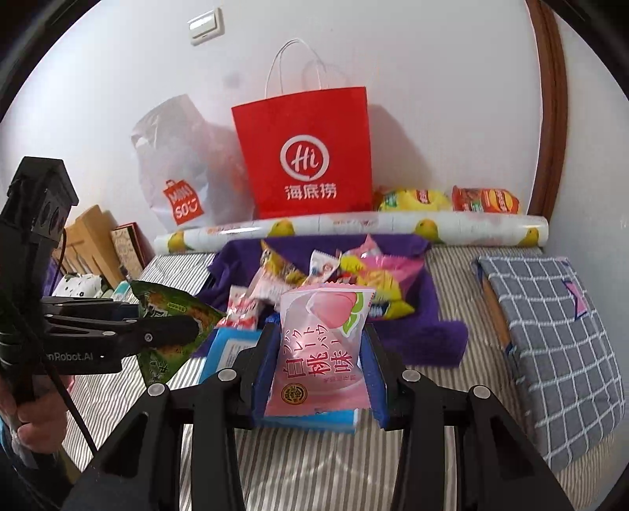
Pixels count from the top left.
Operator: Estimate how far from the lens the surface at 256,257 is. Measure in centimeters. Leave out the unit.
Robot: 42.4
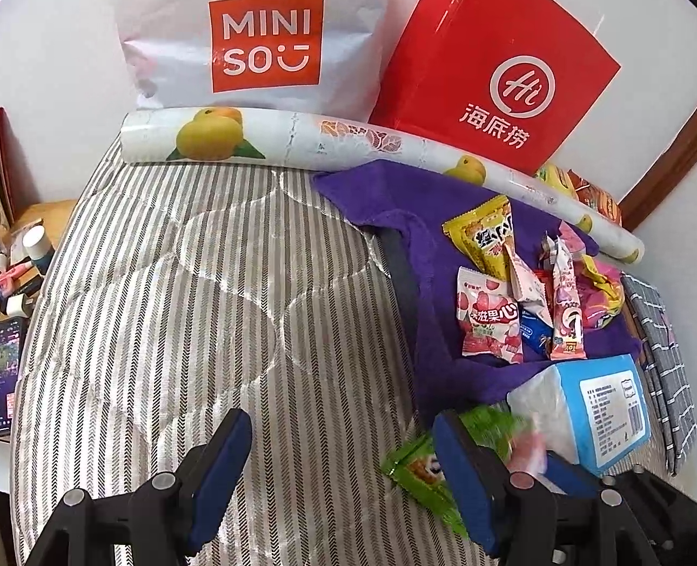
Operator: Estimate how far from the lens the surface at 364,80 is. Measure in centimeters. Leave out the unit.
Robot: 27.5
